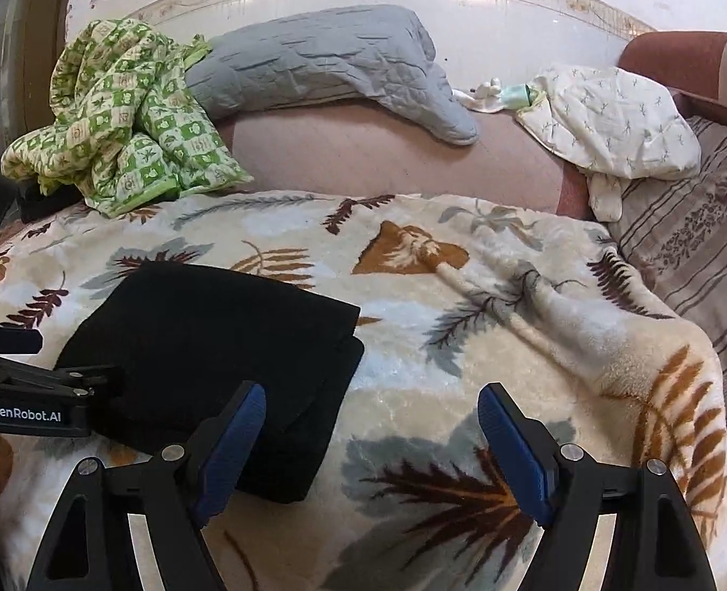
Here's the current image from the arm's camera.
Prompt: What's the range from the camera to point (x=232, y=102)? Round it.
Response: 51 centimeters

Prompt: distance point (x=468, y=272) and point (x=417, y=115)
Round it.
Response: 30 centimeters

Prompt: Estimate the camera's range to point (x=468, y=272). Round it.
Response: 34 centimeters

Prompt: Which of these is closer to the viewer: point (x=417, y=115) or point (x=588, y=53)?
Response: point (x=417, y=115)

Prompt: How far away does point (x=601, y=245) sit from the point where this was shot? Round it.
Response: 43 centimeters

Prompt: Report the depth value at point (x=255, y=81). Round it.
Response: 47 centimeters

